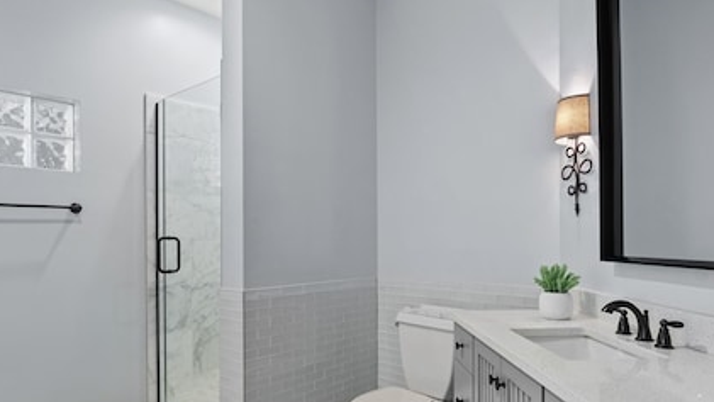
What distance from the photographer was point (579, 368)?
1.19 meters

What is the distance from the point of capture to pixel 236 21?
238 cm

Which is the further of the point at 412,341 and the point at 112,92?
the point at 112,92

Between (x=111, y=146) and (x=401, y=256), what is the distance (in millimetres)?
1766

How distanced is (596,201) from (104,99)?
2.60 meters

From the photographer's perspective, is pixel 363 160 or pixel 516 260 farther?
pixel 363 160

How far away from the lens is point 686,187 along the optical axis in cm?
155

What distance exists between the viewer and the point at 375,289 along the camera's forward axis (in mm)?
2966

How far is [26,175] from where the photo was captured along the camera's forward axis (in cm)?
253

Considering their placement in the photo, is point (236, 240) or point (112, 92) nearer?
point (236, 240)

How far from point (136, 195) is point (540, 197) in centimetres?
225

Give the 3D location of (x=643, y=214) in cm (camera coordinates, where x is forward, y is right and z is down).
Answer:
(173, 102, 5)

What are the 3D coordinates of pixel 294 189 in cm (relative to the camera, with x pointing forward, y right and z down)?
(255, -32, -6)

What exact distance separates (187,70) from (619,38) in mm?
2479

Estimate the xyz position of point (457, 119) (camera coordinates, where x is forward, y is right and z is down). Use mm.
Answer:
(2680, 539, -431)

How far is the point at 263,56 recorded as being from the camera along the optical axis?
2.45 m

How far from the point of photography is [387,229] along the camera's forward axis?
117 inches

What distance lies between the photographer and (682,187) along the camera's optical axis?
5.14ft

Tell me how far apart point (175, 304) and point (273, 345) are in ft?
2.78

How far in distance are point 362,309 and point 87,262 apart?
153 centimetres

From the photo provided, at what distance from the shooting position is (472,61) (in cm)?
263
